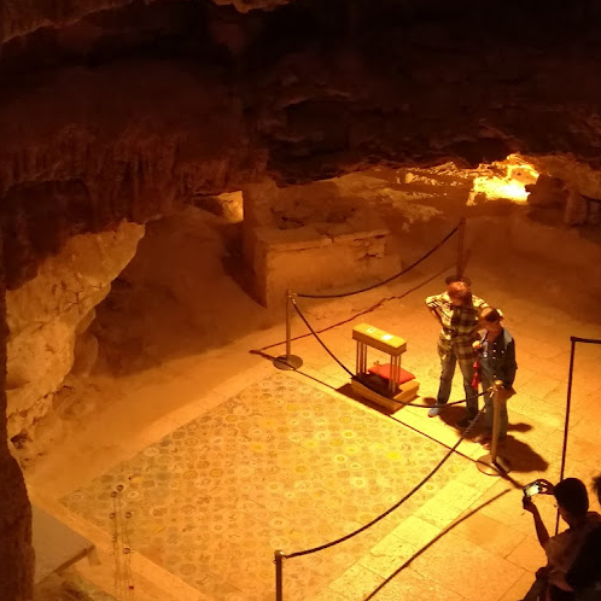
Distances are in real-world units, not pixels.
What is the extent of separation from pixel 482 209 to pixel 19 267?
8.26 metres

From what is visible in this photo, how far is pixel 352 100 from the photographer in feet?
21.7

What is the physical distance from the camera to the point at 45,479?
863cm

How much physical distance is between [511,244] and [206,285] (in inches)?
155

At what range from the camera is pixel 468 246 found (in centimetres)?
1233

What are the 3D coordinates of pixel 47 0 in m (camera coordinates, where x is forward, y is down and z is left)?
(4.75, -1.51, 1.28)

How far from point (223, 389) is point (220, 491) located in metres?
1.62

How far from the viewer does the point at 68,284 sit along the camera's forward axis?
8.43m

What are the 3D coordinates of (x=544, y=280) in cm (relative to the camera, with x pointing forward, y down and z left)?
(1158, -25, -299)

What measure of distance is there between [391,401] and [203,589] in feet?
9.29

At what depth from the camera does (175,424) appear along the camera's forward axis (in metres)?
9.33

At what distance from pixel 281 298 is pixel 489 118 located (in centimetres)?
504

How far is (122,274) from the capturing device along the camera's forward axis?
11083mm

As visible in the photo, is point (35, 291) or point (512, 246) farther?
point (512, 246)

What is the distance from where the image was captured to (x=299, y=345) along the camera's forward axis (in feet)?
35.0

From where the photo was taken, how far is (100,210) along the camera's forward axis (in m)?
6.07

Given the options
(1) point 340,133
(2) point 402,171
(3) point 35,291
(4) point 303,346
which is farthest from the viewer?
(2) point 402,171

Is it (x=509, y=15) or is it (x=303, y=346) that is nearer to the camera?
(x=509, y=15)

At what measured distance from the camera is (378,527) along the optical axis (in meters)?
8.10

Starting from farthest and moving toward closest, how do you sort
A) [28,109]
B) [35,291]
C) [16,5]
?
1. [35,291]
2. [28,109]
3. [16,5]

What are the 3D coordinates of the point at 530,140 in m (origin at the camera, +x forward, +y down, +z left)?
(6.67, -1.14, -1.64)

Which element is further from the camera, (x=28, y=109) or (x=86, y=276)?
(x=86, y=276)

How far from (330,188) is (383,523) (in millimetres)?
4966
